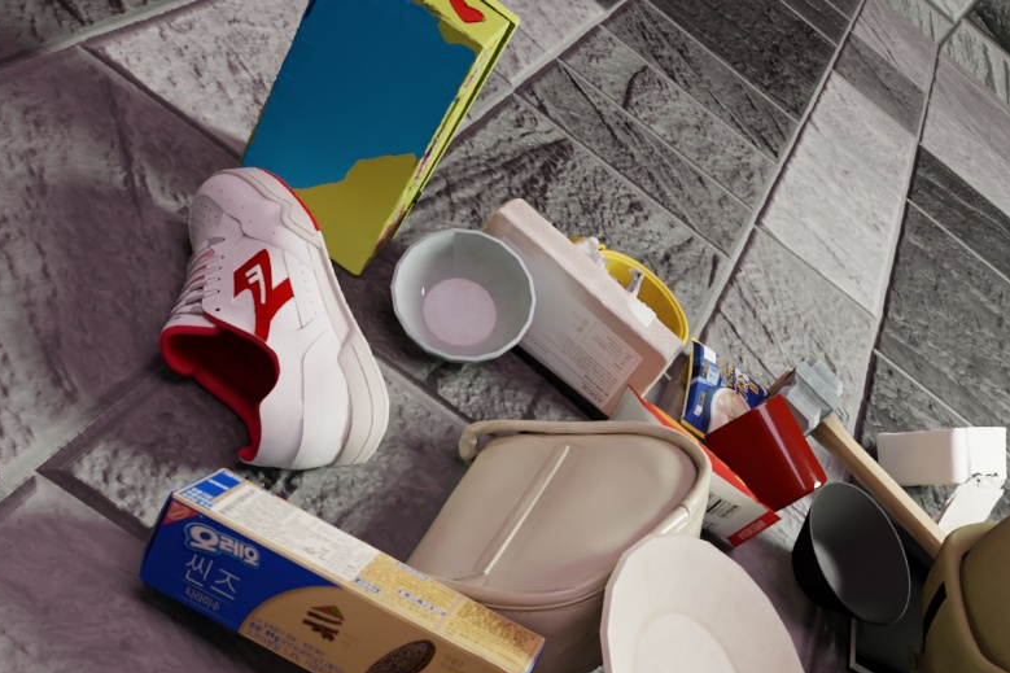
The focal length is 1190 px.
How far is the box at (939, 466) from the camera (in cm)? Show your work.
Endpoints: (878, 461), (1007, 461)
Actual size ~ 12.6 cm
Apparent size = 1007 - 878 = 129 px
Distance = focal length * actual size / apparent size = 1190 * 12.6 / 129 = 116.2 cm
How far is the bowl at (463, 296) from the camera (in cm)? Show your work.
Endpoints: (391, 295), (535, 295)
Actual size ~ 10.9 cm
Apparent size = 535 - 391 = 144 px
Distance = focal length * actual size / apparent size = 1190 * 10.9 / 144 = 90.1 cm
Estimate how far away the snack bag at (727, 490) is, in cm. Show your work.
Endpoints: (617, 403), (757, 535)
Actual size ~ 14.5 cm
Apparent size = sqrt((757 - 617)**2 + (535 - 403)**2) = 192 px
Distance = focal length * actual size / apparent size = 1190 * 14.5 / 192 = 89.9 cm
